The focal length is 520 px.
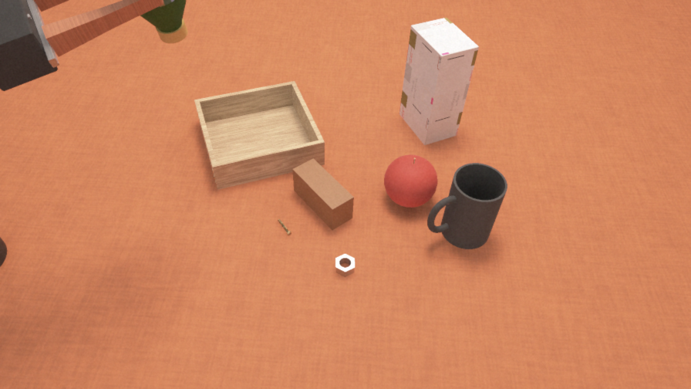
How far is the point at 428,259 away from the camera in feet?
2.416

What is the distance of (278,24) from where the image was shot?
1.144 m

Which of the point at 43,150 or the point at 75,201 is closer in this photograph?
the point at 75,201

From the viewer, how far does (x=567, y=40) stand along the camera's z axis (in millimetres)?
1135

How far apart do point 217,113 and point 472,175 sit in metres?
0.454

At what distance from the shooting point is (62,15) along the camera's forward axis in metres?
1.141

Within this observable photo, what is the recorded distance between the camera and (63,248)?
73.1 cm

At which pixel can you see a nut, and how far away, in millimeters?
(345, 260), 723 millimeters

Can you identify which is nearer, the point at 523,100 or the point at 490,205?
the point at 490,205

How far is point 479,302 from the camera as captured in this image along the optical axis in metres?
0.693

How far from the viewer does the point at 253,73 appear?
40.13 inches

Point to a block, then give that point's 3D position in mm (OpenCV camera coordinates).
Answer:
(323, 194), at (-32, -1, 749)

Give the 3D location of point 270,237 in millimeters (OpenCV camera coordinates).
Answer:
(-109, 62, 754)

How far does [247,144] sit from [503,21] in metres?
0.682

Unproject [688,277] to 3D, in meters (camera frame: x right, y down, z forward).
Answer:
(0.482, 0.116, 0.729)

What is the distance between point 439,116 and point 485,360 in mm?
399

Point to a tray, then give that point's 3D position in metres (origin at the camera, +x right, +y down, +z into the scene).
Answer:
(258, 133), at (-0.150, -0.106, 0.899)

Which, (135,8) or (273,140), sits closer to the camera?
(135,8)

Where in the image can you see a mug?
(467,212)

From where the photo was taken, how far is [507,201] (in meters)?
0.814

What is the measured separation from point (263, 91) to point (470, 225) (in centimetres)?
43.3
